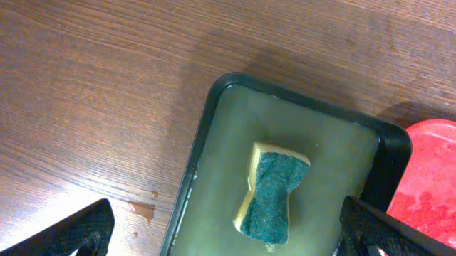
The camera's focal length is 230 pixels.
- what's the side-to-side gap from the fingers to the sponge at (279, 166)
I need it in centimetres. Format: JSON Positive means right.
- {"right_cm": 5}
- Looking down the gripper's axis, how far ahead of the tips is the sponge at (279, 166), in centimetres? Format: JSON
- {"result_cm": 11}
